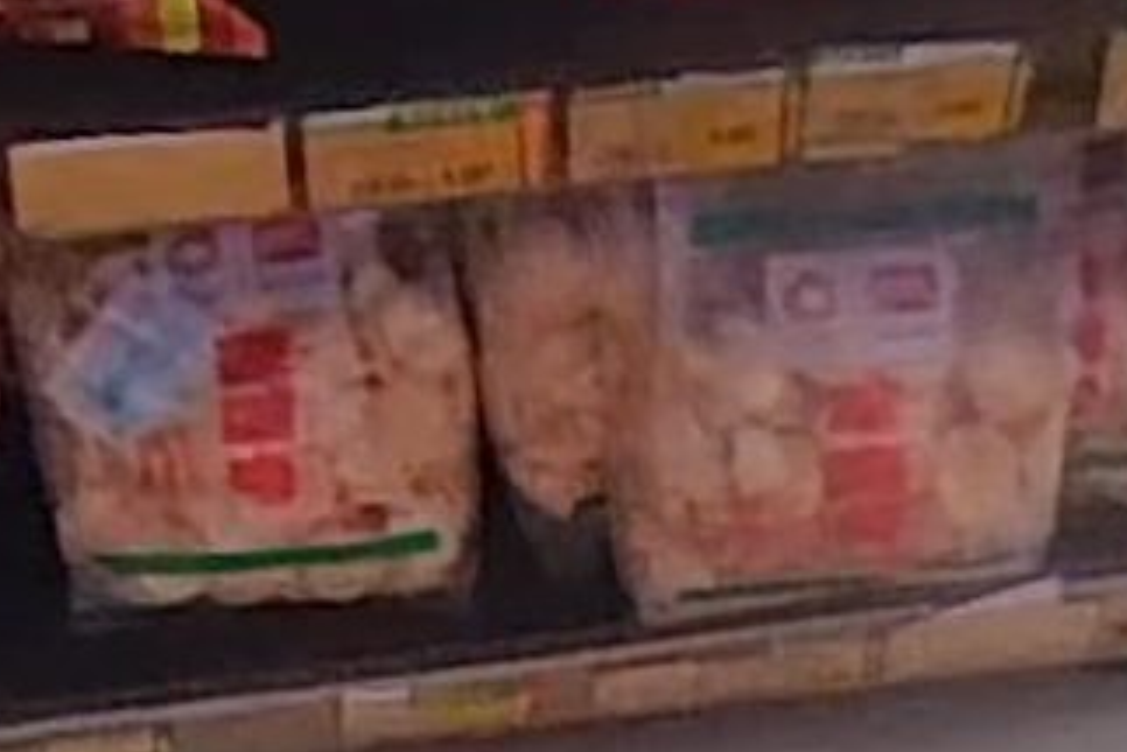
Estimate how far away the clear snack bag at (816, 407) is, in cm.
98.7
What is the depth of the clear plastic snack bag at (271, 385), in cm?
102.2
